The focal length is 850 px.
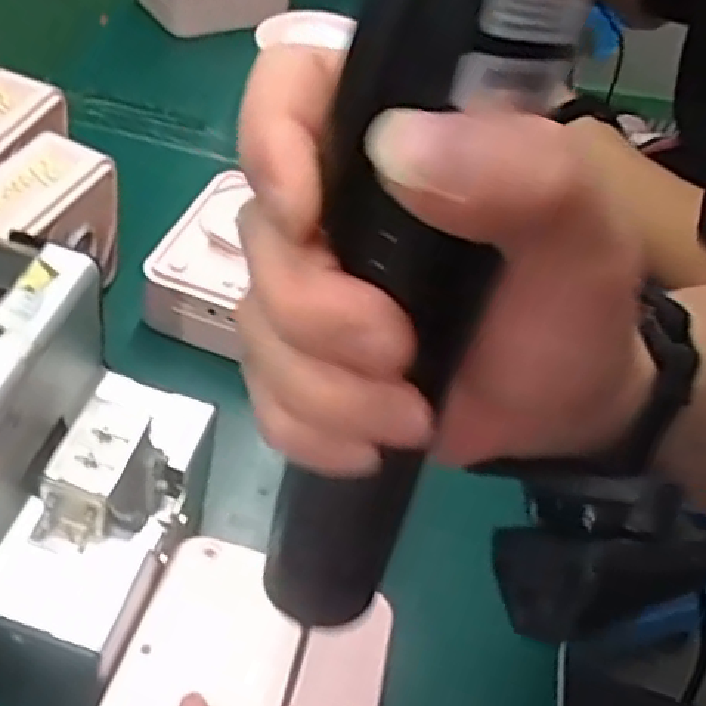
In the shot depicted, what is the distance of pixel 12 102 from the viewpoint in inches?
19.03

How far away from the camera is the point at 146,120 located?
66.6cm

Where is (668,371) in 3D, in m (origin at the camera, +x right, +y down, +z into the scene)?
(0.084, 0.005, 0.239)

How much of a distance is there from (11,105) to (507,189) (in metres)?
0.42

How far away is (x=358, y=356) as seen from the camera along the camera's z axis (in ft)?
0.58

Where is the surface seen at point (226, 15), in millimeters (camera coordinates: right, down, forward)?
(-119, -311, 768)

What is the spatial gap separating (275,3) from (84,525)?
61.3 centimetres

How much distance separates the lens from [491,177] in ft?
0.48

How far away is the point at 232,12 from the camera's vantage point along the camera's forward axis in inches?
30.30

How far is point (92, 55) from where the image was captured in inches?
39.58

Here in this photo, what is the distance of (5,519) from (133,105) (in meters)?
0.45

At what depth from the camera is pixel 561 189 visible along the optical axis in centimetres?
14.9

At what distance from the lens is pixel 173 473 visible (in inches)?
13.84

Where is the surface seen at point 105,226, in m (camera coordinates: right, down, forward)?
(-0.145, -0.074, 0.482)

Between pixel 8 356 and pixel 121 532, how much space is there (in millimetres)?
83

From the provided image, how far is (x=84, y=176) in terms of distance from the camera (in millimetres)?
454
